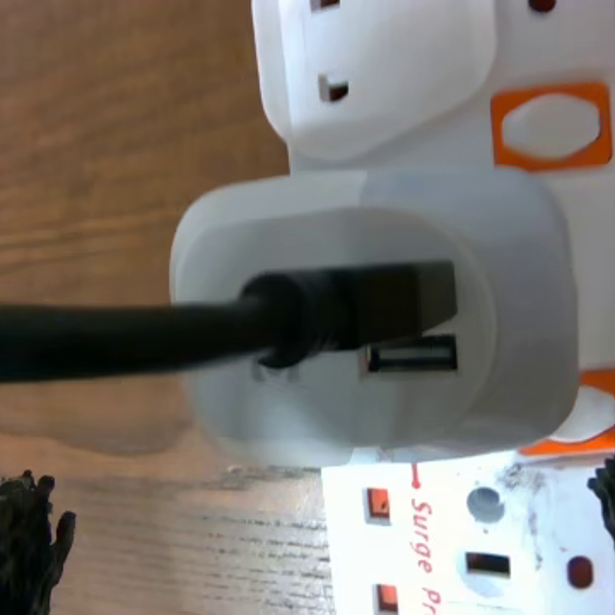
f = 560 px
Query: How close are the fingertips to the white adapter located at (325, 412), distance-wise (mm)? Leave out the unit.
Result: 20
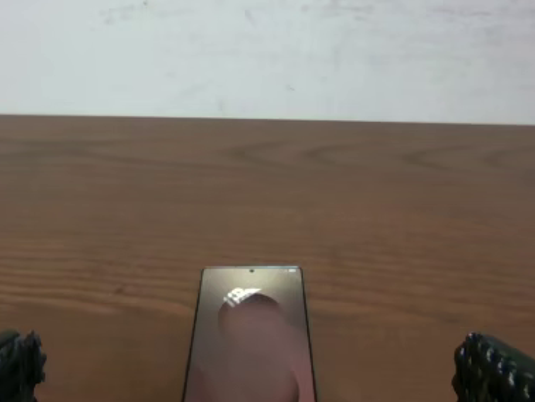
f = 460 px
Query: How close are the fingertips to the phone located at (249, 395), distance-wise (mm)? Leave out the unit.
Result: 181
